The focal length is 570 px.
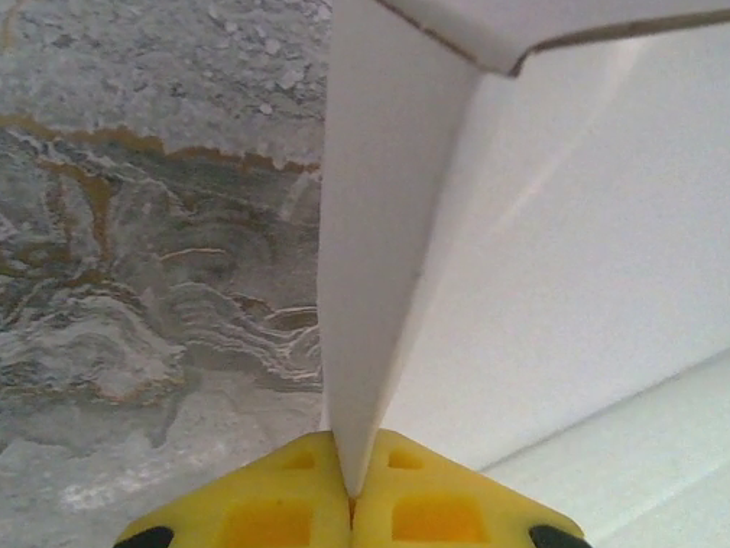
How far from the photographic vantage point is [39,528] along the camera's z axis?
0.117 meters

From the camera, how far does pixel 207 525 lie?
2.53 inches

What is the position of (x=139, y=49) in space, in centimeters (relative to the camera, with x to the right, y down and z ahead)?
(-4.5, -4.4, 10.8)

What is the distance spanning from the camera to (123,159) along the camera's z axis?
111mm

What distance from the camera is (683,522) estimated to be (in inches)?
6.63

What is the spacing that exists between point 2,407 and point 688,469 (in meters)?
0.182

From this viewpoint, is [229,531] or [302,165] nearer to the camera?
[229,531]

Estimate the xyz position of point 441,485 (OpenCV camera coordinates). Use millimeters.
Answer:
(10, 27, 74)

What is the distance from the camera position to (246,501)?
0.071 meters

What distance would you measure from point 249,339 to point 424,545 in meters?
0.079

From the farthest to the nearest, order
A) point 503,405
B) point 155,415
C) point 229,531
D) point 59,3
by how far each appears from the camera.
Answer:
1. point 503,405
2. point 155,415
3. point 59,3
4. point 229,531

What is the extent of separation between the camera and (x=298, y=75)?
125 mm

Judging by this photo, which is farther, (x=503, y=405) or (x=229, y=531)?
(x=503, y=405)

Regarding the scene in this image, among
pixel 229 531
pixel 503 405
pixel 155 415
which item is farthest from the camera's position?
pixel 503 405

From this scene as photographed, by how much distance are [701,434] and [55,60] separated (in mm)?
199

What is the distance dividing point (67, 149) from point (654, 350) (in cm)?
16.7

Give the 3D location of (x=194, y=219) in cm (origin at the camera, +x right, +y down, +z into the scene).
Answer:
(-3.7, -1.2, 12.0)

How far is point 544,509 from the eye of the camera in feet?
0.225

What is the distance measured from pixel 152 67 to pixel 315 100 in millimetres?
36

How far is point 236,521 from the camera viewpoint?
6.9cm

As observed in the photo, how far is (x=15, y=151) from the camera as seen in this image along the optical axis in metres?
0.102

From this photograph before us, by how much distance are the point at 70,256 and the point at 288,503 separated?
0.231ft

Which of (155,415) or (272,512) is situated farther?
(155,415)
